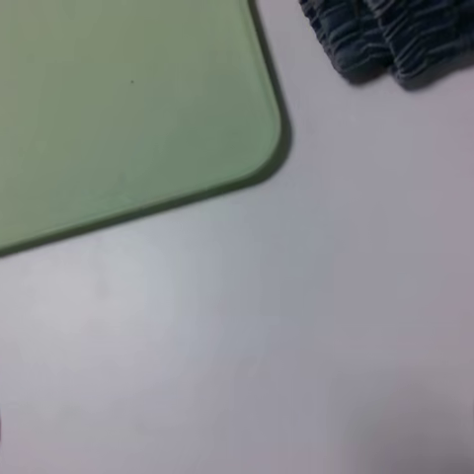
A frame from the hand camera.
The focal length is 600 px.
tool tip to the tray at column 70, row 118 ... 28.9 cm
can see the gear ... false
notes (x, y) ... not in view
